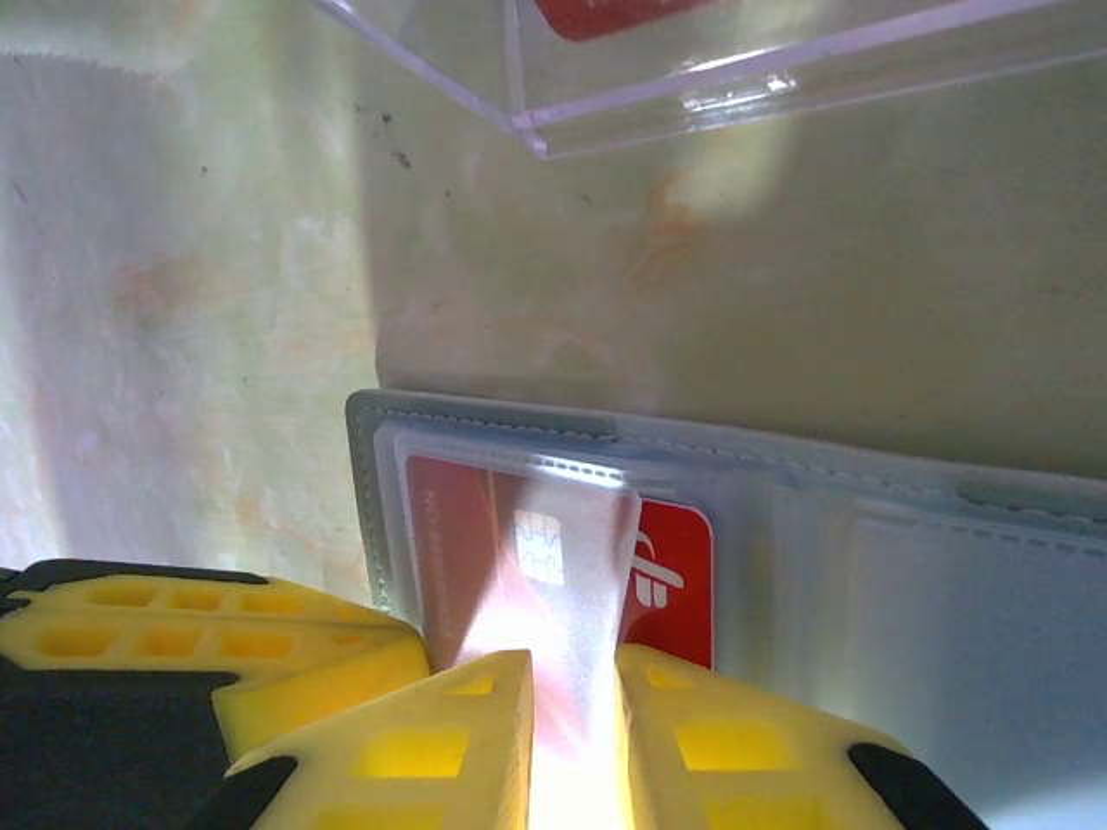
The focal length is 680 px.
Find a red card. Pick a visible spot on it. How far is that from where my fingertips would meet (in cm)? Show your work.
Where the fingertips would meet: pixel (571, 679), depth ≈ 9.3 cm
Red card: pixel (670, 592), depth ≈ 8.9 cm
Forward = object depth - fingertip depth = 8.9 - 9.3 = -0.4 cm
Right of the fingertips ≈ 1.3 cm
Down from the fingertips ≈ -1.3 cm
Distance = √(forward² + right² + down²) = √((-0.4)² + 1.3² + (-1.3)²) = 1.9 cm
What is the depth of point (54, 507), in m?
0.300
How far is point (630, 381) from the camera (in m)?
0.094
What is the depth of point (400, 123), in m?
0.108
